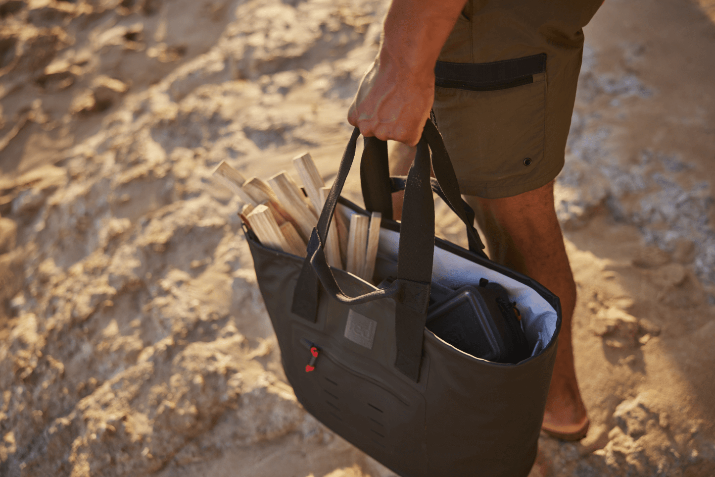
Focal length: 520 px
Seen from the camera, the wooden stake at (331,236) lies at a depth of 730 mm.
Along the camera's viewing axis, the black container inside bag at (478,321) is 618 mm out.
Pixel (345,386) is at a depth of 700 mm.
Relative to the camera, the tote bag handle at (406,248) sits at a depth of 577 mm.
